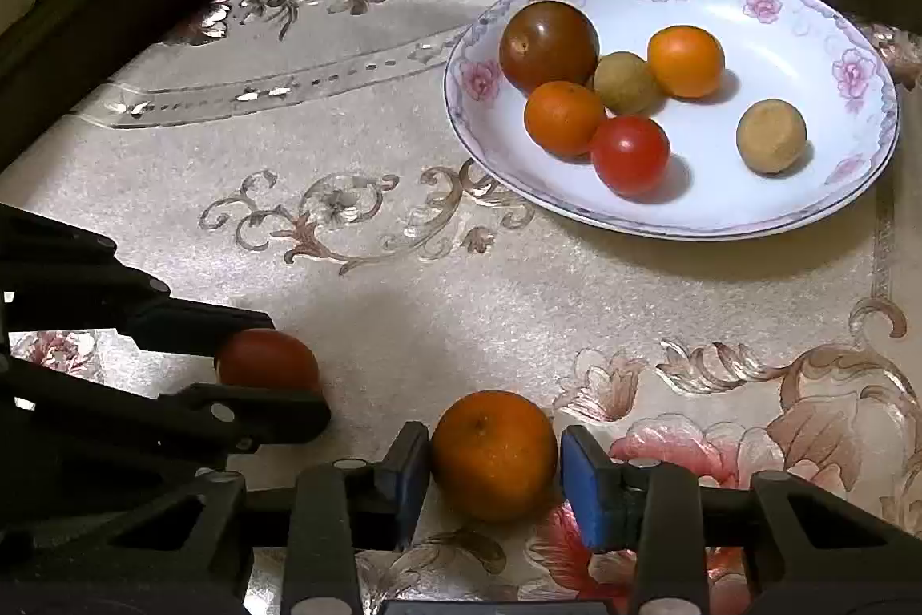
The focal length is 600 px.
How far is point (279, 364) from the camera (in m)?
0.176
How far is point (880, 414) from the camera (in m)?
0.157
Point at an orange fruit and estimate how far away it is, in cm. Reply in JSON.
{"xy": [493, 451], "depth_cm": 13.2}
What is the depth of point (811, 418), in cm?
16.2
